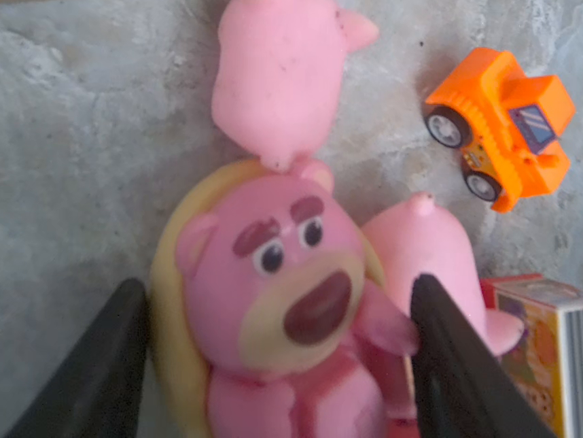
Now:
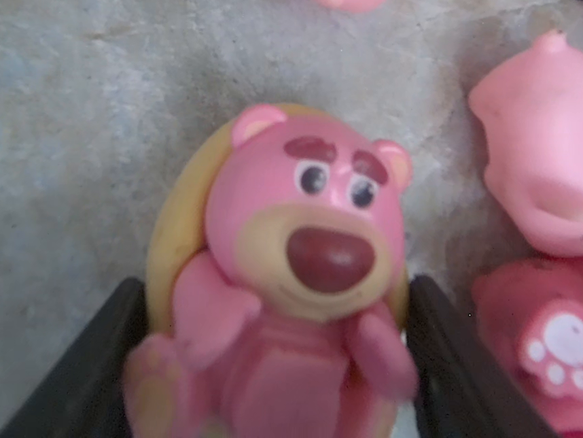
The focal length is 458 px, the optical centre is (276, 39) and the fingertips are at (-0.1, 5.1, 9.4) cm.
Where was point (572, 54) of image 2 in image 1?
[438, 215]
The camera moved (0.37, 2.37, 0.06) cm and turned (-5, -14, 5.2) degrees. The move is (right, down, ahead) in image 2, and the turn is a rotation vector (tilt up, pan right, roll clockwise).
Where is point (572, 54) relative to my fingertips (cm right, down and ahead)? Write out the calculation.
In image 1: (438, 215)
Lens distortion: small, but non-square pixels can throw off triangulation
Depth by eye ≈ 10.3 cm
Right of the camera = (x − centre x) × depth ÷ focal length = (572 − 276) × 10.3 ÷ 458 = 6.7 cm
Down from the camera = (y − centre y) × depth ÷ focal length = (54 − 39) × 10.3 ÷ 458 = 0.3 cm
From the fingertips = (right, down, depth) − fingertips = (6.7, 0.3, 10.3) − (-0.1, 5.1, 9.4) = (6.8, -4.8, 0.9) cm
Between the fingers? no
